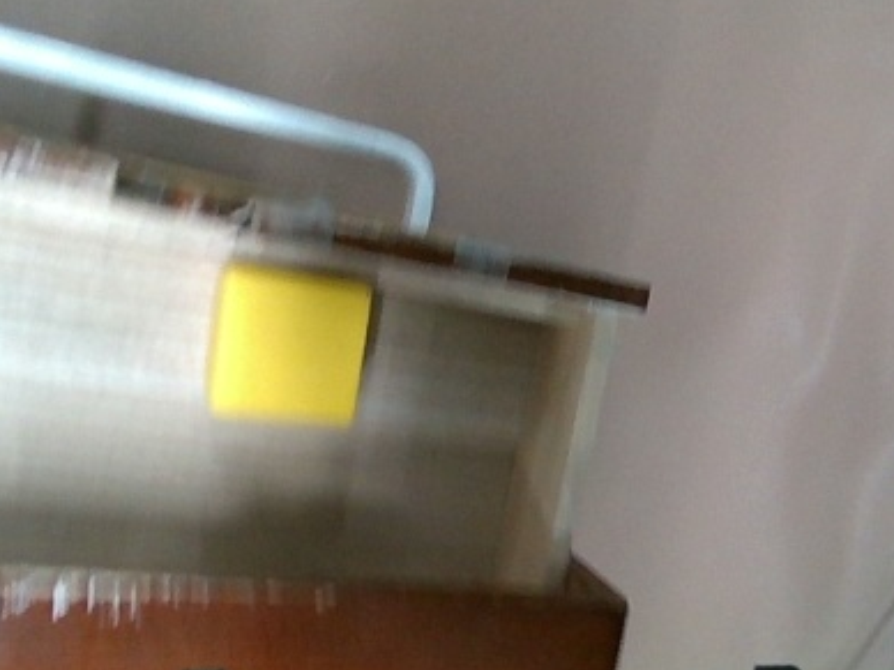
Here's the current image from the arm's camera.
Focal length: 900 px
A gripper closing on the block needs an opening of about 2.2 inches.
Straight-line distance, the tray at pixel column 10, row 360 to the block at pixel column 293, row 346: 4.1 inches.
